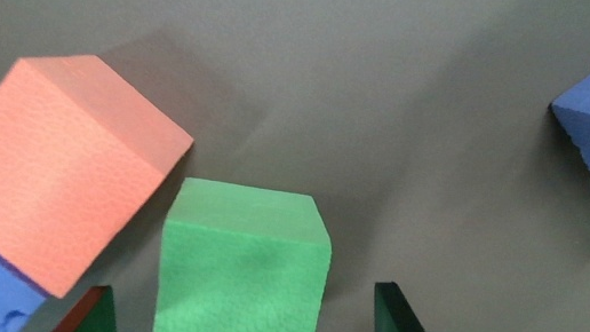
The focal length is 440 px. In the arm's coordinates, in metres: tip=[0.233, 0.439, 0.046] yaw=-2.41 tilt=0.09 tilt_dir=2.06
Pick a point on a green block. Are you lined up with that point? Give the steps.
Green block: at (245, 252)
Spot straight below the gripper: (245, 288)
Error right in the picture ~ 0.001 m
Error up in the picture ~ 0.019 m
Picture right, in the arm's axes = (cos(yaw), sin(yaw)) = (cos(-2.41), sin(-2.41)) = (-0.744, -0.668)
Picture up, in the arm's axes = (-sin(yaw), cos(yaw)) = (0.668, -0.744)
Move = error right * picture right + error up * picture up = 0.001 * (-0.744, -0.668) + 0.019 * (0.668, -0.744) = (0.012, -0.015) m
Goal = tip + move = (0.233, 0.439) + (0.012, -0.015) = (0.245, 0.424) m
Length of the move = sqrt(0.012**2 + (-0.015)**2) = 0.019 m
Lined up (within 0.02 m)? 0.019 < 0.02, so yes
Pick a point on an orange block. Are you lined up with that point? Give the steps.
Orange block: at (62, 155)
Spot straight below the gripper: (245, 288)
Error right in the picture ~ -0.057 m
Error up in the picture ~ 0.055 m
Picture right, in the arm's axes = (cos(yaw), sin(yaw)) = (cos(-2.41), sin(-2.41)) = (-0.744, -0.668)
Picture up, in the arm's axes = (-sin(yaw), cos(yaw)) = (0.668, -0.744)
Move = error right * picture right + error up * picture up = -0.057 * (-0.744, -0.668) + 0.055 * (0.668, -0.744) = (0.079, -0.003) m
Goal = tip + move = (0.233, 0.439) + (0.079, -0.003) = (0.312, 0.436) m
Length of the move = sqrt(0.079**2 + (-0.003)**2) = 0.079 m
Lined up (within 0.02 m)? 0.079 >= 0.02, so no
